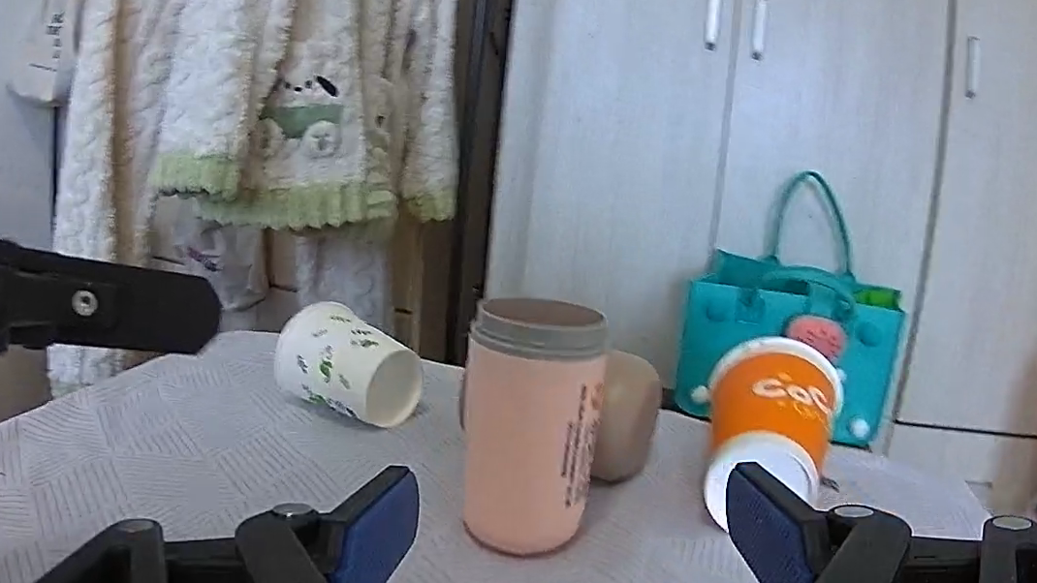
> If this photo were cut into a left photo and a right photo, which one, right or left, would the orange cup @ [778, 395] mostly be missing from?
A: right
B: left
B
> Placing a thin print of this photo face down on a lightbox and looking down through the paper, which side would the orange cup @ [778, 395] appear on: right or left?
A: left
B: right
A
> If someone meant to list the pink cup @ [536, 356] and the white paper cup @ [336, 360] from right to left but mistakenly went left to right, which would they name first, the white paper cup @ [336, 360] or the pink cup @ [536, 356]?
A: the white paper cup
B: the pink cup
A
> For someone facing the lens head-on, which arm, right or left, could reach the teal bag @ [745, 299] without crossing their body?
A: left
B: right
A
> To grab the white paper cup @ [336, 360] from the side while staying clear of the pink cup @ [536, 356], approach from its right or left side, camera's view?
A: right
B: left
B
